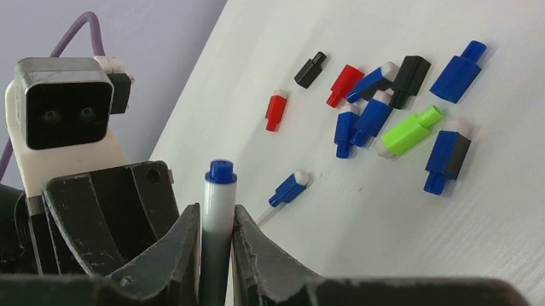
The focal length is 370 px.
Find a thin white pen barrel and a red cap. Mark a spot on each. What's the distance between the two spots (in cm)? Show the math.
Thin white pen barrel: at (219, 193), depth ≈ 11.1 cm
Red cap: at (350, 77), depth ≈ 28.1 cm
Offset in the image plane ≈ 12.7 cm
Depth offset = 28.1 - 11.1 = 17.0 cm
Straight-line distance = sqrt(offset in the image plane^2 + depth offset^2) = sqrt(12.7^2 + 17.0^2) = 21.2 cm
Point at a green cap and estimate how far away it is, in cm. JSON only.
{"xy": [408, 134], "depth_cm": 21.8}
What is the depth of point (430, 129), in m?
0.216
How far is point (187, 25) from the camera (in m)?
0.657
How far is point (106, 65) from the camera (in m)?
0.198
